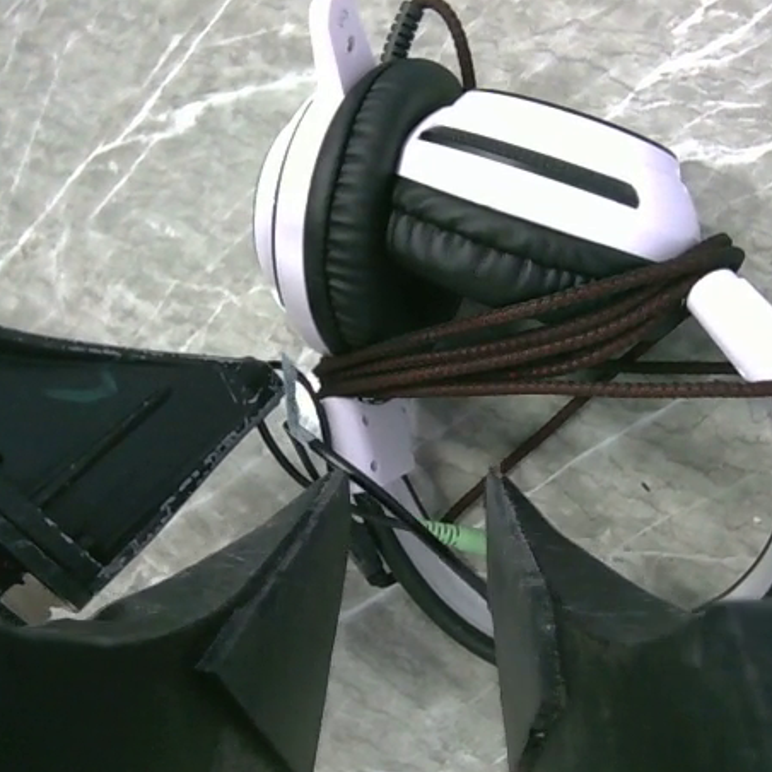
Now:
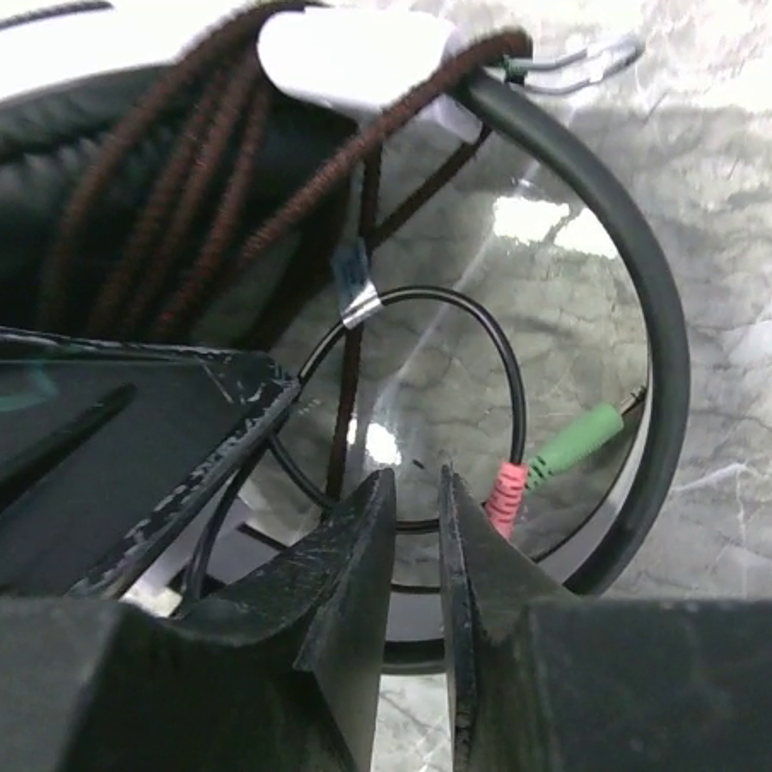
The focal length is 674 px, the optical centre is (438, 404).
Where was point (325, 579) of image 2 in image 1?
on the gripper
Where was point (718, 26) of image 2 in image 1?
out of view
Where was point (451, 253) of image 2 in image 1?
hidden
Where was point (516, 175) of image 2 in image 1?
out of view
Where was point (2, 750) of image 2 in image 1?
on the gripper
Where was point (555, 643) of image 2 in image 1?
on the gripper
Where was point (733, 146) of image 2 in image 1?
out of view
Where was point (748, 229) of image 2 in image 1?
out of view
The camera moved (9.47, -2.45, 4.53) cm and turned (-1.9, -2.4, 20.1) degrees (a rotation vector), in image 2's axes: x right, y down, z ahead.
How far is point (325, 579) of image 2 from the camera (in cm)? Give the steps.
Same point in image 1: it moves with the camera, so can't triangulate
Depth ≈ 8.6 cm
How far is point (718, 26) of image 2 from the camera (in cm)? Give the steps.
Same point in image 1: out of view, so can't triangulate
Depth ≈ 15.0 cm
